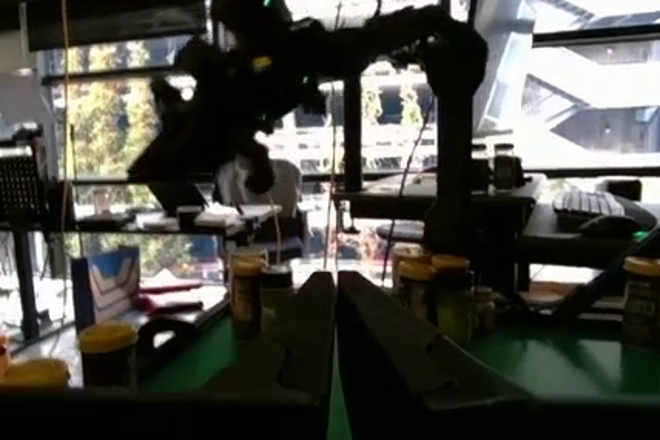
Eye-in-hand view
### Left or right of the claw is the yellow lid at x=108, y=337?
left

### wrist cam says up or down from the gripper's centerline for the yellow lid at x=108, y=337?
down

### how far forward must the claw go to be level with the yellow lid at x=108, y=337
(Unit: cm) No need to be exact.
27 centimetres

